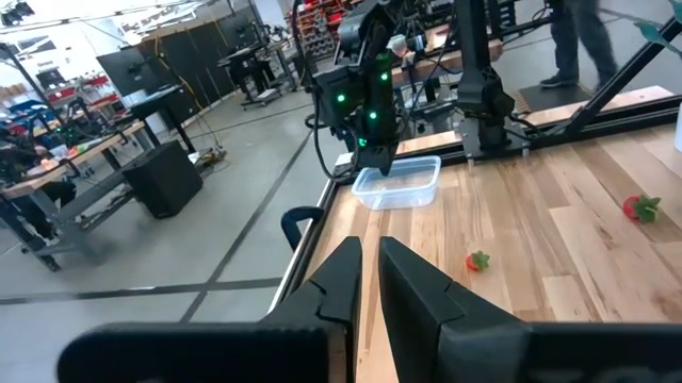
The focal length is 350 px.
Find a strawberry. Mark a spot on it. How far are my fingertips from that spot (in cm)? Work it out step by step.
Where the fingertips would meet: at (375, 255), depth: about 11.0 cm
Strawberry: at (640, 206), depth: about 46.6 cm
Ahead = object depth - fingertip depth = 46.6 - 11.0 = 35.6 cm
Right of the fingertips: about 39.6 cm
Down from the fingertips: about -0.3 cm
Distance = sqrt(ahead^2 + right^2 + down^2) = sqrt(35.6^2 + 39.6^2 + (-0.3)^2) = 53.3 cm
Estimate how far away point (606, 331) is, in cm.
3.6
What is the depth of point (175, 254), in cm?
274.8
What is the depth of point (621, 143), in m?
0.629
